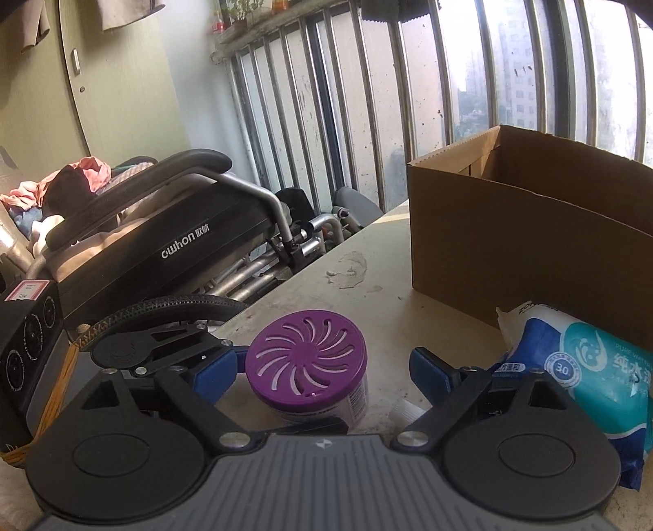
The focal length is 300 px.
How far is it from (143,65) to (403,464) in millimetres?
1082

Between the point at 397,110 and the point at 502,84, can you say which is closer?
the point at 502,84

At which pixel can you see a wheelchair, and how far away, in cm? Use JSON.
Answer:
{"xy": [172, 241], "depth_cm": 41.2}

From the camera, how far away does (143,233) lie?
0.381 meters

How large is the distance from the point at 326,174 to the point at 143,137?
2.270ft

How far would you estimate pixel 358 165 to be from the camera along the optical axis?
3.276ft

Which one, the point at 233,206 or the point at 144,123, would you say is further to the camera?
the point at 144,123

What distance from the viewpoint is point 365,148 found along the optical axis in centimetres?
94.5

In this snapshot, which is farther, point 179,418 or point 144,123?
point 144,123

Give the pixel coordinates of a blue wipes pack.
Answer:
[579,375]

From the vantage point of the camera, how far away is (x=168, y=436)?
0.052m

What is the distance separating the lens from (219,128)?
1.219 meters

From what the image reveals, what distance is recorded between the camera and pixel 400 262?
297 mm

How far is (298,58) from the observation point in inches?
35.55

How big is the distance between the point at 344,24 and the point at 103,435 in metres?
1.054

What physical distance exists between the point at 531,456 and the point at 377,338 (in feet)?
0.620

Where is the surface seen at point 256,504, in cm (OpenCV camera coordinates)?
(-1.2, 3.8, 3.9)

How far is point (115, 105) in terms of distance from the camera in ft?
2.116

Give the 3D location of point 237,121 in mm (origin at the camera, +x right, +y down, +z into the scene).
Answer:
(-428, -746, 1270)
